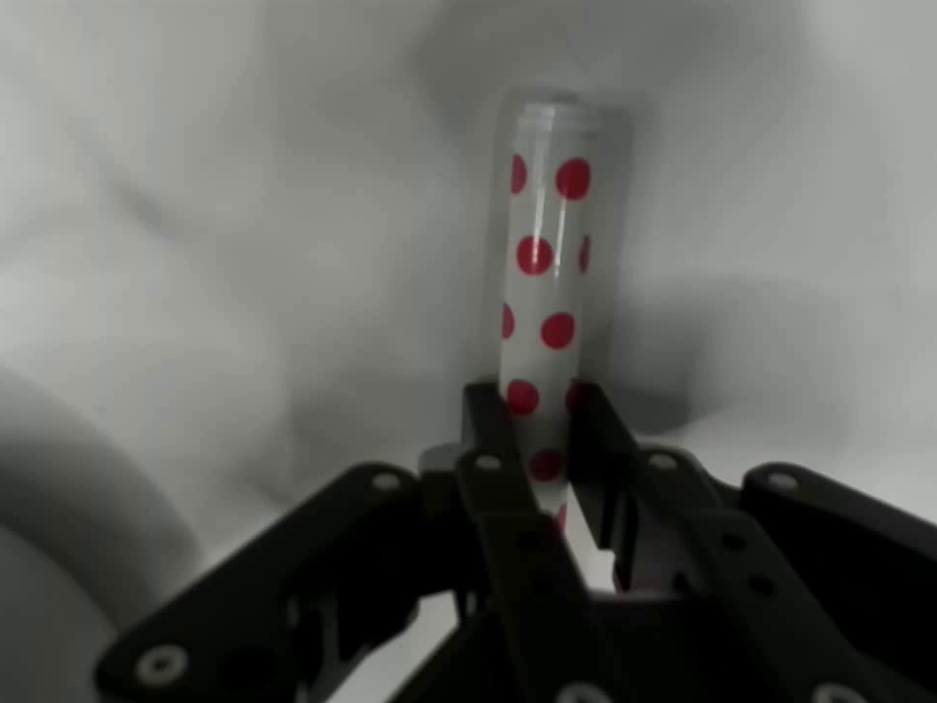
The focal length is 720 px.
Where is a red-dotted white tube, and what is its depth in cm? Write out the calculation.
Position in the image: (553, 193)
Edge pixels: (502, 308), (581, 313)
Span in the image = sqrt((581 - 502)**2 + (313 - 308)**2) = 79 px
Actual span ~ 1.7 cm
Distance from the camera = focal length * actual span / span in the image = 720 * 1.7 / 79 = 15.5 cm
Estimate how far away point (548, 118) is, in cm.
14.5
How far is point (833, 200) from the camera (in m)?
0.161
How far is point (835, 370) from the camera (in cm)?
17.5
